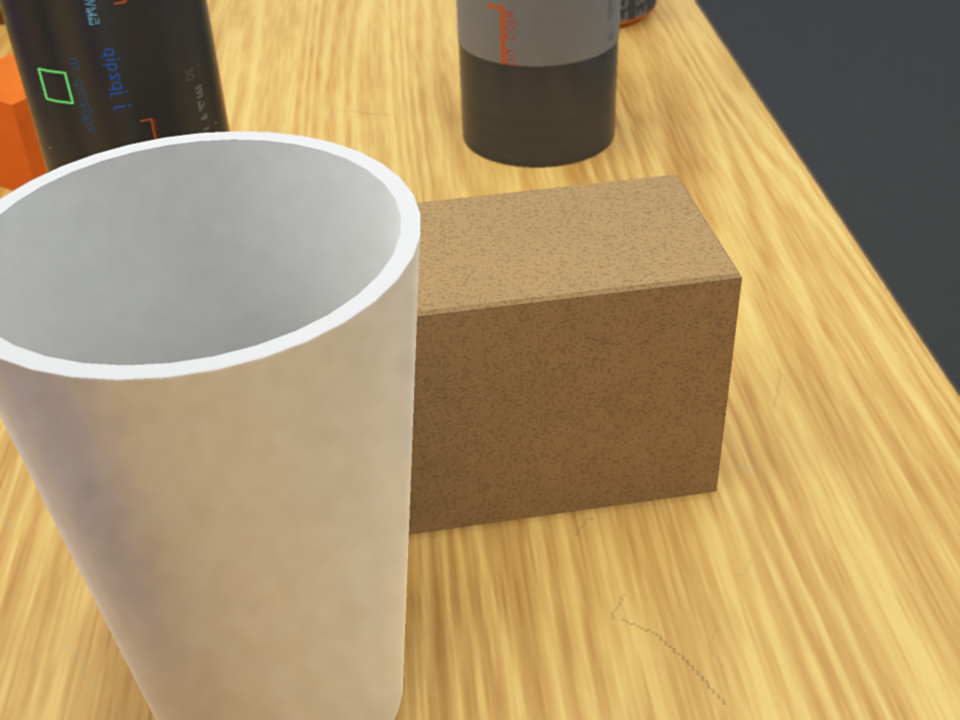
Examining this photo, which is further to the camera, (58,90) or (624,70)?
(624,70)

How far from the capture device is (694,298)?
257mm

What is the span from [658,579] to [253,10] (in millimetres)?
411

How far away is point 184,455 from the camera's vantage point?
0.539ft

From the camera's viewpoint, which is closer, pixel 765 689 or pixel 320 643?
pixel 320 643

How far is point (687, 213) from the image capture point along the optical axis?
0.909 ft

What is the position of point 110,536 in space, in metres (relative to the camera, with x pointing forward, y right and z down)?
(0.179, -0.057, 0.027)

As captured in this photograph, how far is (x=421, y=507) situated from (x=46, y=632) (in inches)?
3.54

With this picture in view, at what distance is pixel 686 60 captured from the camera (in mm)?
513

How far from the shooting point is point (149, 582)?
18.5 centimetres

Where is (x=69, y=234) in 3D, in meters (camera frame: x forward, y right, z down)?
(0.205, -0.072, -0.022)

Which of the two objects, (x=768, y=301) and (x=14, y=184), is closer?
(x=768, y=301)

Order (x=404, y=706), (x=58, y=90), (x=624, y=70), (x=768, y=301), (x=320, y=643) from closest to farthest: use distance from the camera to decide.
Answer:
(x=320, y=643)
(x=404, y=706)
(x=58, y=90)
(x=768, y=301)
(x=624, y=70)

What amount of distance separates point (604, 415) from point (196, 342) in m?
0.097

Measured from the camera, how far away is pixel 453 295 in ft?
0.829

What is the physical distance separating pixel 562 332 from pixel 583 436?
0.031m

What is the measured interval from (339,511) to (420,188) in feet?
0.844

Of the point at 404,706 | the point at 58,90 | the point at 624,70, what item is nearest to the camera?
the point at 404,706

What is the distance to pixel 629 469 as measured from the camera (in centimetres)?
28.5

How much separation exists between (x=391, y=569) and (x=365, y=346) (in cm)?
5.7

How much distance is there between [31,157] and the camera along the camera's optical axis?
42.1 cm

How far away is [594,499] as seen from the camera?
0.948ft

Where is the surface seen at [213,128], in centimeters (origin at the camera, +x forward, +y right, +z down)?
(32.9, -7.5, -6.5)
